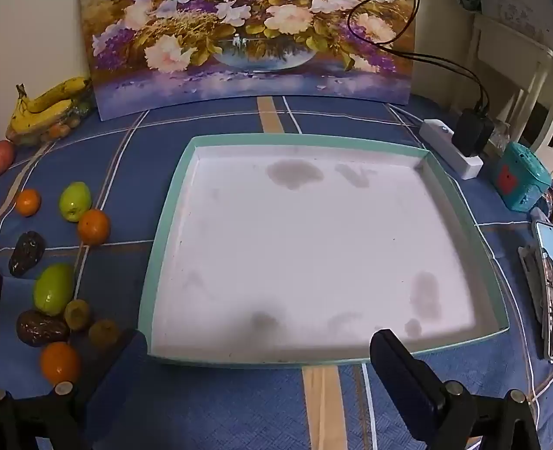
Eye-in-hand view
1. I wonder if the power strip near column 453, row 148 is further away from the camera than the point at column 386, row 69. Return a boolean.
false
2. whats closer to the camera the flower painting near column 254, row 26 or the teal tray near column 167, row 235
teal tray
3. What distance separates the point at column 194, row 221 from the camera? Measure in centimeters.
23.8
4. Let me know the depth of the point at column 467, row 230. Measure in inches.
8.9
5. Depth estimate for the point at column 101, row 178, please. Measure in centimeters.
28.3
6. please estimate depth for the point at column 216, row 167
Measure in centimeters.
28.7
